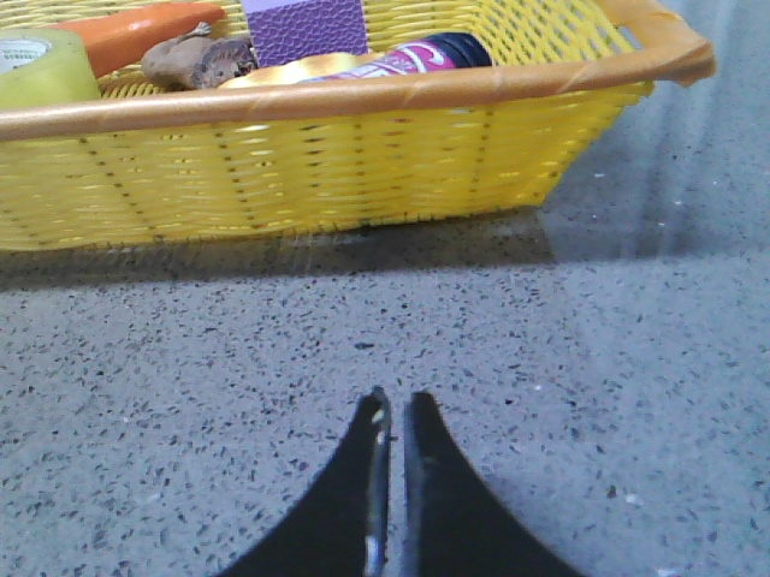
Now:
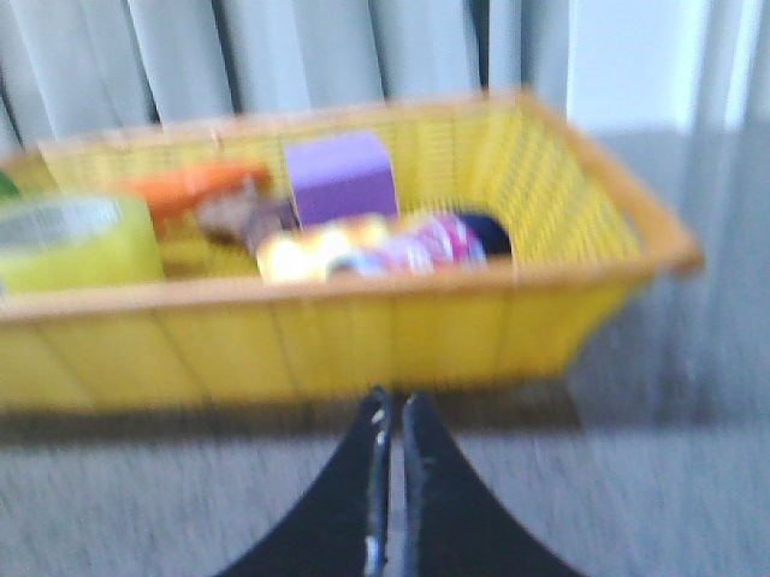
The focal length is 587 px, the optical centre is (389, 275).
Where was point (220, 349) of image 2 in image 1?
[164, 175]
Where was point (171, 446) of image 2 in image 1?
[123, 287]
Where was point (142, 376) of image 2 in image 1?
[82, 211]
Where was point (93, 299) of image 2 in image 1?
[5, 110]
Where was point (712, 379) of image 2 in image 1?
[699, 208]
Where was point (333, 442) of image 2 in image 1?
[298, 280]
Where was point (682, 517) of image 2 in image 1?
[660, 336]
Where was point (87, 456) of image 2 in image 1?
[32, 298]
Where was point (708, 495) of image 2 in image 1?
[687, 316]
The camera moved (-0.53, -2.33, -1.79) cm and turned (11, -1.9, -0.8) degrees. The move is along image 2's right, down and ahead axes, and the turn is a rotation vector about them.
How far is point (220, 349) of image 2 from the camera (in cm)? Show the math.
In image 1: (164, 175)
Lens distortion: small
Corrected for the turn = (164, 175) rotated by (-11, 1.9, 0.8) degrees = (190, 286)
Disparity in y = 286 - 349 = -63 px
Pixels from centre = 286 - 275 = 11 px
Depth = (focal length * move down - pixels from centre * move ahead) / disparity = (587 * (-2.33) - 11 * (-1.79)) / (-63) = (-1367.71 - (-19.69)) / (-63) = -1348.02 / (-63) = 21.4 cm
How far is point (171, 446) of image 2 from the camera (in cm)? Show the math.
In image 1: (123, 287)
Lens distortion: small
Corrected for the turn = (123, 287) rotated by (-11, 1.9, 0.8) degrees = (140, 397)
Disparity in y = 397 - 446 = -49 px
Pixels from centre = 397 - 275 = 122 px
Depth = (focal length * move down - pixels from centre * move ahead) / disparity = (587 * (-2.33) - 122 * (-1.79)) / (-49) = (-1367.71 - (-218.38)) / (-49) = -1149.33 / (-49) = 23.5 cm
